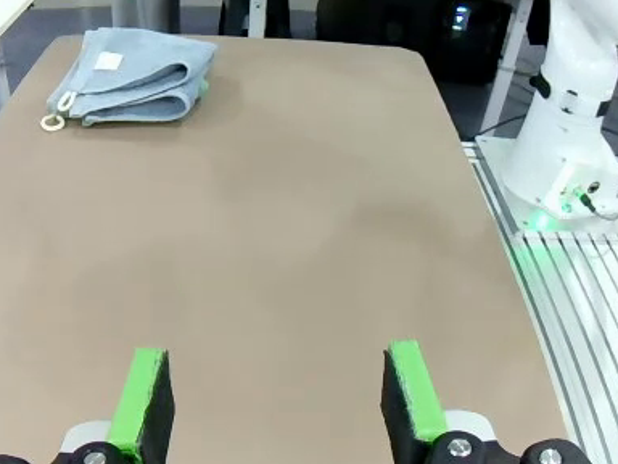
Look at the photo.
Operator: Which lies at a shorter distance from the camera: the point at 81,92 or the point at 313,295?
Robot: The point at 313,295.
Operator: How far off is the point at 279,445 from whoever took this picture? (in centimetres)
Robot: 39.7 centimetres.
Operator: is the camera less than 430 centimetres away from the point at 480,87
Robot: Yep.
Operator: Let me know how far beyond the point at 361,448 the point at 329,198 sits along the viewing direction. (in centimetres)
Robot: 20.7 centimetres.
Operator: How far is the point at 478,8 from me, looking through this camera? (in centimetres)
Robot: 256.5 centimetres.
